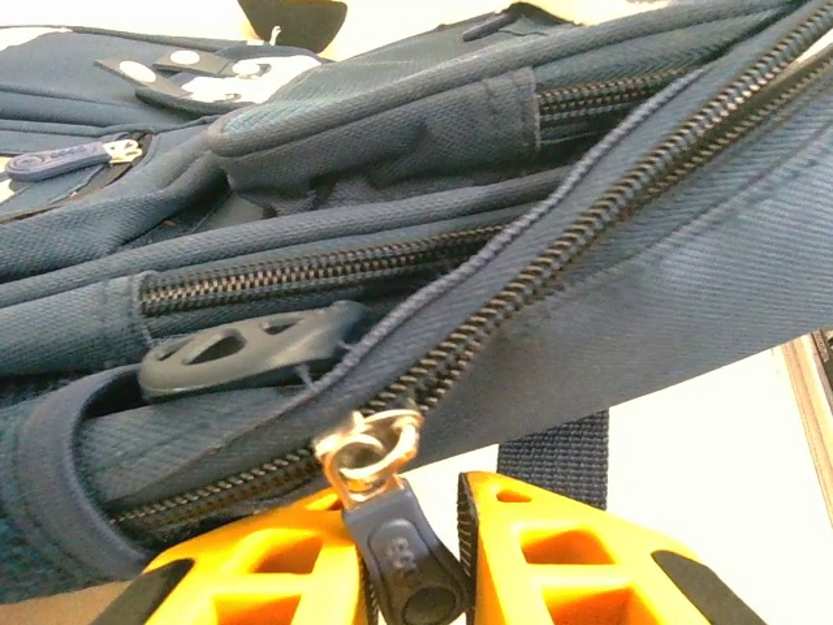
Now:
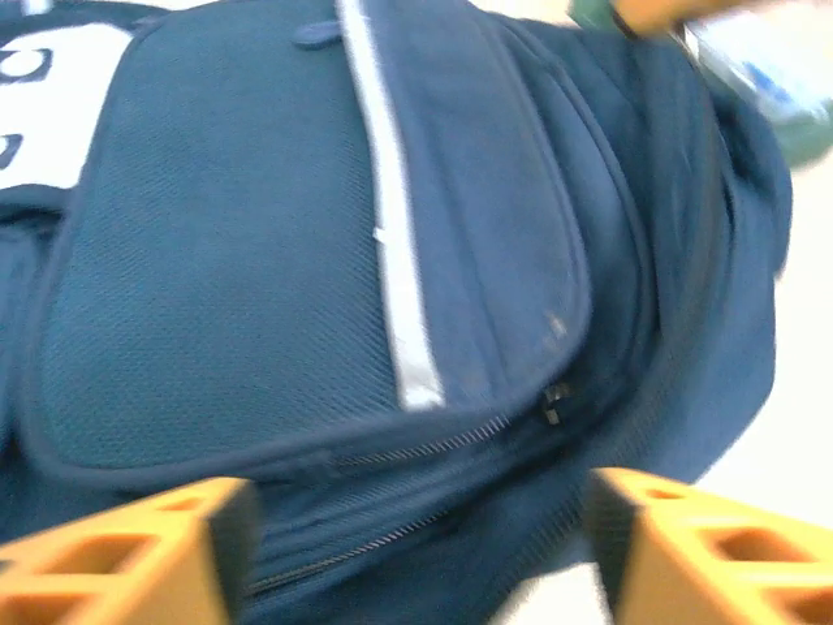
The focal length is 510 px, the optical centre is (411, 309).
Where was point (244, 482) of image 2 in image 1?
on the gripper
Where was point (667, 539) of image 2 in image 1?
on the gripper
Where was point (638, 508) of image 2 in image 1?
on the gripper
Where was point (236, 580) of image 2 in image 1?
on the gripper
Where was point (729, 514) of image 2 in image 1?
on the gripper
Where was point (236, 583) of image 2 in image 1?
on the gripper
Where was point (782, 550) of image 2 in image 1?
on the gripper
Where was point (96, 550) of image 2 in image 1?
on the gripper
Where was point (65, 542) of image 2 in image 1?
on the gripper
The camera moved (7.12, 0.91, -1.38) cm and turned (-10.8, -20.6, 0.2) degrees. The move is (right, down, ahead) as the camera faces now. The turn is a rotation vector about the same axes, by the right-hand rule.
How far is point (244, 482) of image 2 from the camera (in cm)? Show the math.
Match in image 1: it moves with the camera, so can't triangulate
Estimated depth ~ 9.5 cm
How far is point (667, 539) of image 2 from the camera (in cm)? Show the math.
Match in image 1: it moves with the camera, so can't triangulate
Estimated depth ~ 6.8 cm
